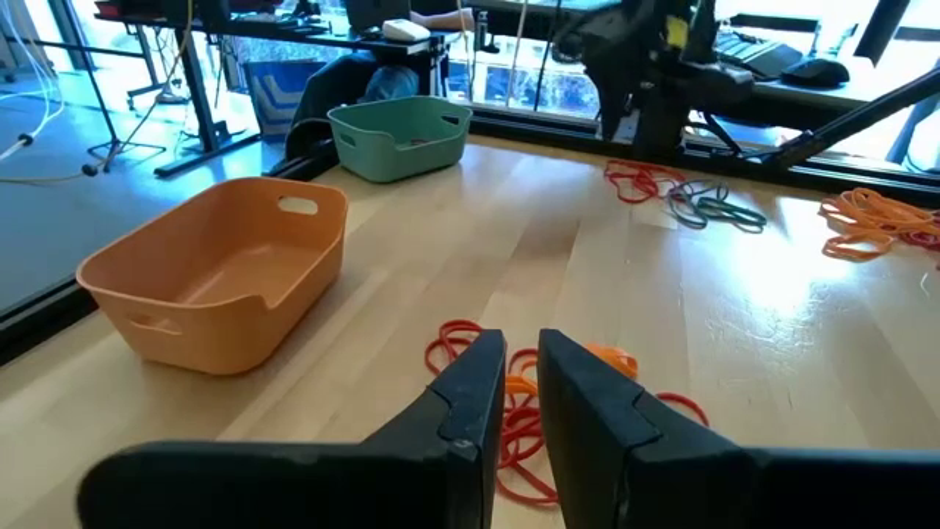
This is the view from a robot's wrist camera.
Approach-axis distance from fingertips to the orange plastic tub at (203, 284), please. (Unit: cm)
About 21 centimeters, forward only.
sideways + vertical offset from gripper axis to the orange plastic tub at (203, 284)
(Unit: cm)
You'd move 20 centimeters to the left and 7 centimeters down.
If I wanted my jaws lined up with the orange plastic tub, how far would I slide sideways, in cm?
It comes to 20 centimeters to the left.
